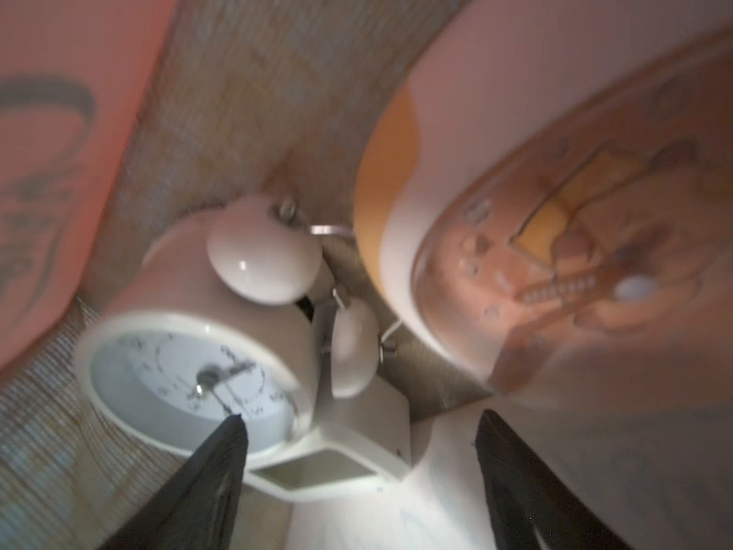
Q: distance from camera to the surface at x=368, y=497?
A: 153 millimetres
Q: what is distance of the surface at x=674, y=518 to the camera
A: 91 millimetres
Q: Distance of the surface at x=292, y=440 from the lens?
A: 116 millimetres
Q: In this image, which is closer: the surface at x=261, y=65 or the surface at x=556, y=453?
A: The surface at x=261, y=65
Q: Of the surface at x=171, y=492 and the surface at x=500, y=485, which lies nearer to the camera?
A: The surface at x=171, y=492
